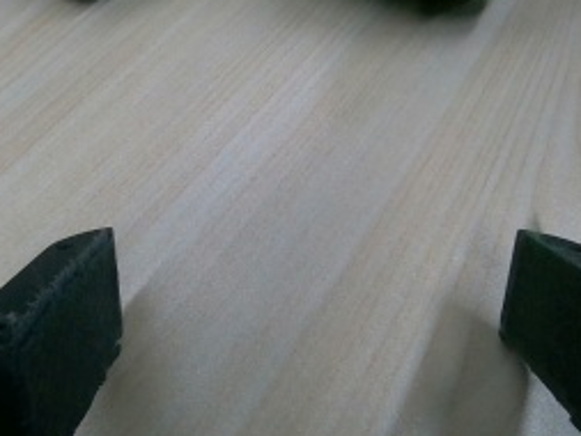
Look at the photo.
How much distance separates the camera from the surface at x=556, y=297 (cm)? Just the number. 7.8
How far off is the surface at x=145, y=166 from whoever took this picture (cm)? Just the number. 12.3
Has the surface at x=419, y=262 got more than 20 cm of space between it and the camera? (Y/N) N
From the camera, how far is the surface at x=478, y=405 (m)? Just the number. 0.099
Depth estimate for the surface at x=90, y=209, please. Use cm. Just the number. 11.6
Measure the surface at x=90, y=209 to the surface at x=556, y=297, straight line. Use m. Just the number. 0.097
